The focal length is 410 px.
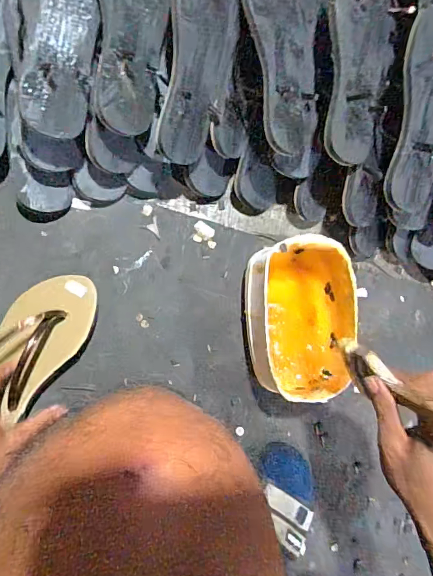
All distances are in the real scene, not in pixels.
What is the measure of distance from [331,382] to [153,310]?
259mm

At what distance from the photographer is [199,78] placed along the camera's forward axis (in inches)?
19.06

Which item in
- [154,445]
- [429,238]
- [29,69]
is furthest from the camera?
[429,238]

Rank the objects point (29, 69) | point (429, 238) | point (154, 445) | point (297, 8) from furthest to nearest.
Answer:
point (429, 238) > point (297, 8) > point (29, 69) > point (154, 445)

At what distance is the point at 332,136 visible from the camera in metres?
0.502

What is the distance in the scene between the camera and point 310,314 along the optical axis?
1.910 feet

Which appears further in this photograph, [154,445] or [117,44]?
[117,44]

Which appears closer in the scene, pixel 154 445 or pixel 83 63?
pixel 154 445

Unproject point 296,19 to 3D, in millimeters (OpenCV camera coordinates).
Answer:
(96, -323, 503)

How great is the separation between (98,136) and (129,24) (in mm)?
122

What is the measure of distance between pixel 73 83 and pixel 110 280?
238 millimetres

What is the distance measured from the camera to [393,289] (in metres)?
0.621

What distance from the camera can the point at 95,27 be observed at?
0.448 meters

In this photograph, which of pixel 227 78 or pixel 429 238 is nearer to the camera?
pixel 227 78

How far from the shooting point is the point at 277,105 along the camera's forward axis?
48.4 centimetres

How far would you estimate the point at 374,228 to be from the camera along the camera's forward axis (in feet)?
1.918

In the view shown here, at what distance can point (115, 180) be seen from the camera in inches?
21.29

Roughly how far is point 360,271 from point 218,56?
1.167ft

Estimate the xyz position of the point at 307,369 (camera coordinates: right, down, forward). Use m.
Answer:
(0.124, 0.112, 0.565)

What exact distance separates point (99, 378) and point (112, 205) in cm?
23.3

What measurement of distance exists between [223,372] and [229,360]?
1.9 cm

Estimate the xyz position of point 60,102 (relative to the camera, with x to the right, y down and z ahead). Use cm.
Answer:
(-16.9, -20.0, 44.4)

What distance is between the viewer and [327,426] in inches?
23.20
